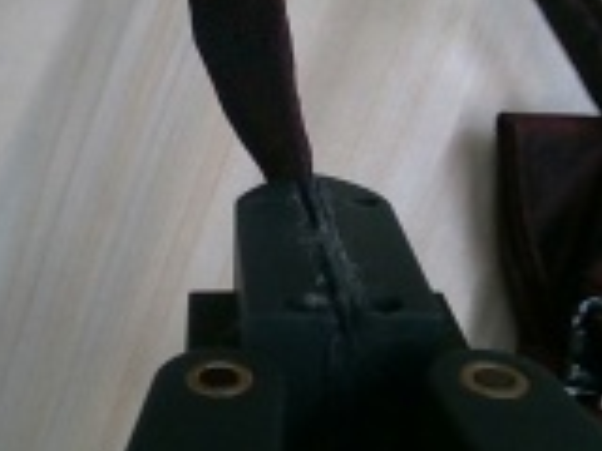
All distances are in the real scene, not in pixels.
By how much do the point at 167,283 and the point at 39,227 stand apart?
31 mm

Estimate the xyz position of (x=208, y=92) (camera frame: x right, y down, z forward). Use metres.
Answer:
(-0.021, -0.031, 0.185)

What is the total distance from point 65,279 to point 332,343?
0.356ft

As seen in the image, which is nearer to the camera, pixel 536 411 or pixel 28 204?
pixel 536 411

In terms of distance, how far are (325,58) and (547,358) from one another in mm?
82

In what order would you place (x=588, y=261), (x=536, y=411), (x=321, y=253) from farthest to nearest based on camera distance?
(x=588, y=261), (x=321, y=253), (x=536, y=411)

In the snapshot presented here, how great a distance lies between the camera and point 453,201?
19.3 centimetres

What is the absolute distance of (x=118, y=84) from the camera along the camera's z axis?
182 millimetres

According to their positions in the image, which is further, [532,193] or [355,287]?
[532,193]

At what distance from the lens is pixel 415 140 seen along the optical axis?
19.3 centimetres

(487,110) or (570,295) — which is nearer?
(570,295)

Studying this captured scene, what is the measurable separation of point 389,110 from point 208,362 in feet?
0.410

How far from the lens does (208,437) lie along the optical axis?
0.218 ft

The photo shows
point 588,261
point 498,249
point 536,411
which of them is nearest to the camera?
point 536,411

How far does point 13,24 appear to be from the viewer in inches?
7.02

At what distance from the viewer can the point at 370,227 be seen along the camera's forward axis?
107 mm

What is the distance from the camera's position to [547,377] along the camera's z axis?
0.078 m

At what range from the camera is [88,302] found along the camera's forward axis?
17.8cm

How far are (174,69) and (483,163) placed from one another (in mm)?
75

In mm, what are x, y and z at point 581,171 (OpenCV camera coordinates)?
(61, -12, 183)

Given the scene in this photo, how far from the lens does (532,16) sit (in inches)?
7.84

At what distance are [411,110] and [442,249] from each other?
3.3 cm

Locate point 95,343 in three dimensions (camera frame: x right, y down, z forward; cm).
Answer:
(-4.5, 2.6, 17.8)
